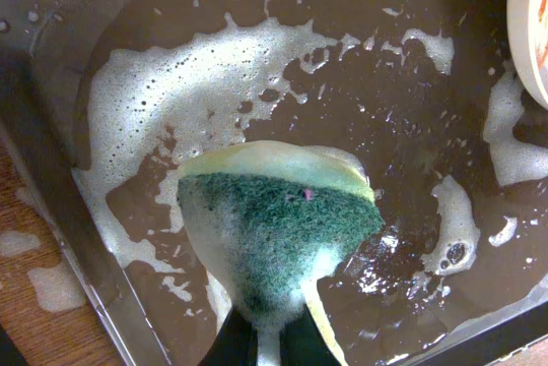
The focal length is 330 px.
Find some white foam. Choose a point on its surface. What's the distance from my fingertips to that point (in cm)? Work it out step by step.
Where the fingertips would meet: pixel (269, 300), depth: about 9.5 cm
White foam: pixel (502, 237), depth: about 22.7 cm
Ahead = object depth - fingertip depth = 22.7 - 9.5 = 13.2 cm
Right of the fingertips: about 16.1 cm
Down from the fingertips: about 0.4 cm
Total distance = sqrt(ahead^2 + right^2 + down^2) = sqrt(13.2^2 + 16.1^2 + 0.4^2) = 20.8 cm
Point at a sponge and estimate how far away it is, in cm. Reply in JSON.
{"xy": [279, 211], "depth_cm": 7.2}
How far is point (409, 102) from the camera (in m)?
0.18
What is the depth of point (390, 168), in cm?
18.8
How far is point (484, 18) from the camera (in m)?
0.18
